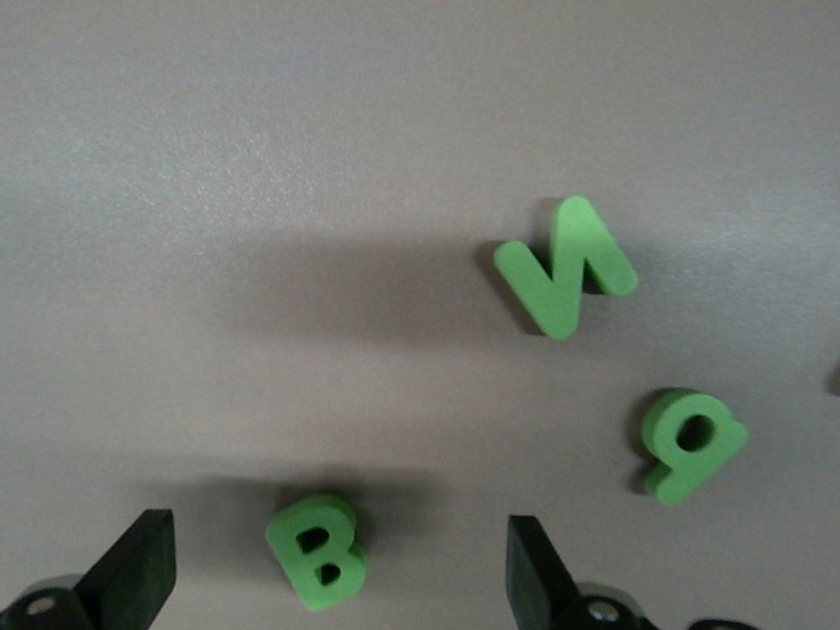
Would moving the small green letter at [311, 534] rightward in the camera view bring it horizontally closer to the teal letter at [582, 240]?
yes
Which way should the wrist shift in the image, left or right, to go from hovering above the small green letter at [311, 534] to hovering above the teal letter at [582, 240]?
right
